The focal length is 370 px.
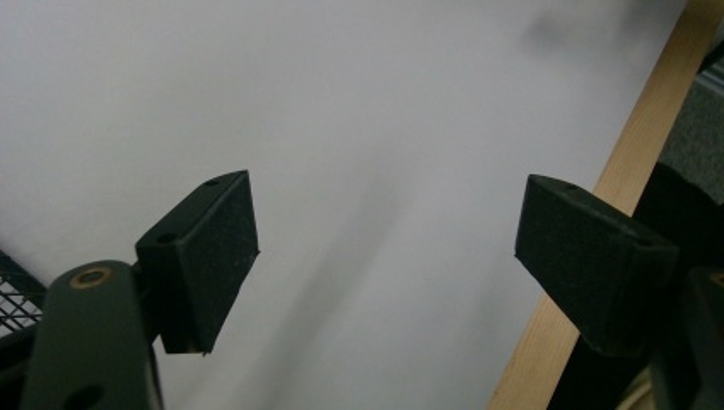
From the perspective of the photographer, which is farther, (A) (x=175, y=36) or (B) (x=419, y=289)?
(A) (x=175, y=36)

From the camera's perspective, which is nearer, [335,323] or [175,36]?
[335,323]

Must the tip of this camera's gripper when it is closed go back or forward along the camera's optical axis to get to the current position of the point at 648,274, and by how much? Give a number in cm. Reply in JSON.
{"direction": "back", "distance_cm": 4.1}

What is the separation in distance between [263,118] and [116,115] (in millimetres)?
70

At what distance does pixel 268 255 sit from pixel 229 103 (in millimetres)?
79

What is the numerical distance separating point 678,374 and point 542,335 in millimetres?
105

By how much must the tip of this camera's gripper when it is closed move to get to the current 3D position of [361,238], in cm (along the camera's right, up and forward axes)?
(-1.0, -1.3, 5.8)

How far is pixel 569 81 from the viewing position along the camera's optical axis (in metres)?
0.208

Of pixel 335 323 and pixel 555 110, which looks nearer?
pixel 335 323

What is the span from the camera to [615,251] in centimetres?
7.4

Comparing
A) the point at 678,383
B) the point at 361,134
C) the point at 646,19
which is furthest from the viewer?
the point at 646,19

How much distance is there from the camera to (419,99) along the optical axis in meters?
0.194

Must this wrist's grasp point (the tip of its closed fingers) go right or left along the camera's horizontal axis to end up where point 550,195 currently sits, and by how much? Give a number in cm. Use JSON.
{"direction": "right", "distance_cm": 3.8}

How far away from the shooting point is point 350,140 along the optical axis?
18.3cm

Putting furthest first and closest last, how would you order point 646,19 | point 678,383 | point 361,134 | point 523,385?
point 646,19
point 361,134
point 523,385
point 678,383

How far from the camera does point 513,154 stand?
0.190 m

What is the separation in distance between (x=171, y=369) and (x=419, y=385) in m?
0.101

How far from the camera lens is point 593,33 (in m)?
0.220

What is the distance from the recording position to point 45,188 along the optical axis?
0.163m

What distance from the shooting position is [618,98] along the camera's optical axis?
0.208 m

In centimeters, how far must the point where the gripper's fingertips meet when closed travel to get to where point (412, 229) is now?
6.4

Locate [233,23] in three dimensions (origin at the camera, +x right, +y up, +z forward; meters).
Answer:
(-0.069, 0.098, 0.198)

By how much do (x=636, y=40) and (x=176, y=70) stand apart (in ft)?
0.865

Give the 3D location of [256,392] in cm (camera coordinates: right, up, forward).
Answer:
(-4.3, -7.5, 14.9)

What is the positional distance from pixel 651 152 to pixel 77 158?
0.290 meters

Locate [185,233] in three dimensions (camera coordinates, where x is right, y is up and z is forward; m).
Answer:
(-0.035, -0.005, 0.073)

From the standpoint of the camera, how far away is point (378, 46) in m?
0.201
